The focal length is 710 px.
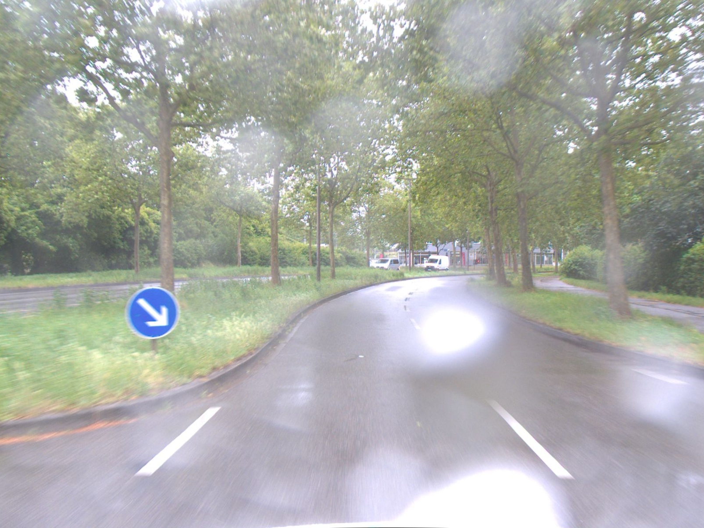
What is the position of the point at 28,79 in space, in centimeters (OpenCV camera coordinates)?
(-832, -454, 1870)

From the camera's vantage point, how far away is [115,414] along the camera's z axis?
8382mm

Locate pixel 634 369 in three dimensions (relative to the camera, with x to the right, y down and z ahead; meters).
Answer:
(4.38, 1.57, 10.83)

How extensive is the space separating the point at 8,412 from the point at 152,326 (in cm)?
222

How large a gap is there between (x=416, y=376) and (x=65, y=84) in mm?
14018

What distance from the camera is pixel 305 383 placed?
9016mm

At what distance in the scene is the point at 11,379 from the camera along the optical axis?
288 inches

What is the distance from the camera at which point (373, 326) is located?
16736 millimetres

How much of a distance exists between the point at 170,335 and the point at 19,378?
5.90 feet

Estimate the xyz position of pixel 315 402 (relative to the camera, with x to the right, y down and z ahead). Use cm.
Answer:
(-40, 146, 787)

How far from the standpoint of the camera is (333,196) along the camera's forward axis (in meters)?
45.6

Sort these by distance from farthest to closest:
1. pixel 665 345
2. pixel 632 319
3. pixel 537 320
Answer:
1. pixel 537 320
2. pixel 632 319
3. pixel 665 345

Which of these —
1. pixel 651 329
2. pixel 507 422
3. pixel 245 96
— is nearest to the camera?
pixel 507 422

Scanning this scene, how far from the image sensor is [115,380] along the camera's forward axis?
7.63 m

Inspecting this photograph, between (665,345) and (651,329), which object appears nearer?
(665,345)

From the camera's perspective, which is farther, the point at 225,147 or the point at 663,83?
the point at 225,147

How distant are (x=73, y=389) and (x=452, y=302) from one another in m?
21.1

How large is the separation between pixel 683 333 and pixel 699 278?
74.2 feet

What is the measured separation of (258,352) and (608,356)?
21.0ft

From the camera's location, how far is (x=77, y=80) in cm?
1964

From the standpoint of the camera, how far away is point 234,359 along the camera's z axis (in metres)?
9.91

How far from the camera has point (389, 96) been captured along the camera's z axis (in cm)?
1963

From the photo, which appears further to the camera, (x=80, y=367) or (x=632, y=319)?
(x=632, y=319)
